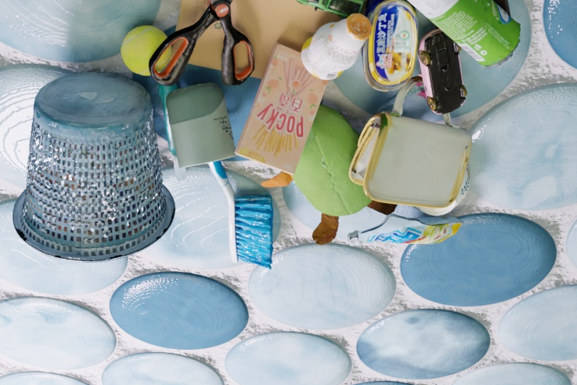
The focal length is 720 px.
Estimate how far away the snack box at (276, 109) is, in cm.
96.0
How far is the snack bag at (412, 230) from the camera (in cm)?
113.7
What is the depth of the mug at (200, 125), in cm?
100.6
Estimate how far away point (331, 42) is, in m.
0.877
